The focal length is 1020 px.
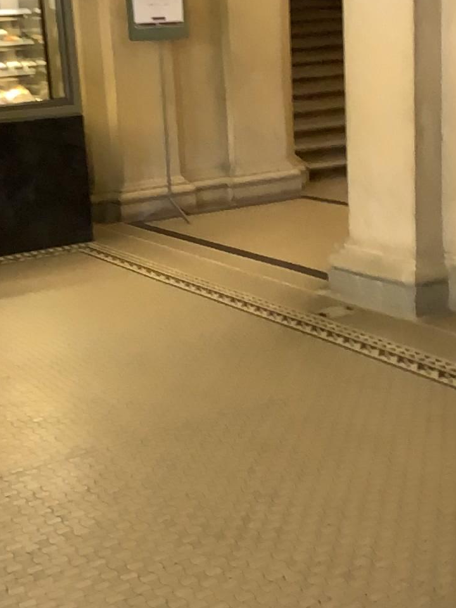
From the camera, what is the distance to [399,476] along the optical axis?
328 cm

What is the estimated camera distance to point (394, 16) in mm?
4857

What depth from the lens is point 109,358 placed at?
4.63 meters

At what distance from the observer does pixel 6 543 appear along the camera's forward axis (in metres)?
2.99

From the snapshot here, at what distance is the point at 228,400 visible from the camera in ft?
13.2

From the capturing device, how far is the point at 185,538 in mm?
2961

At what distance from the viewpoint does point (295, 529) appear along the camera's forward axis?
2983mm

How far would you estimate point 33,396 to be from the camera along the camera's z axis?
166 inches

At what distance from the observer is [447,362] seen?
4.28m
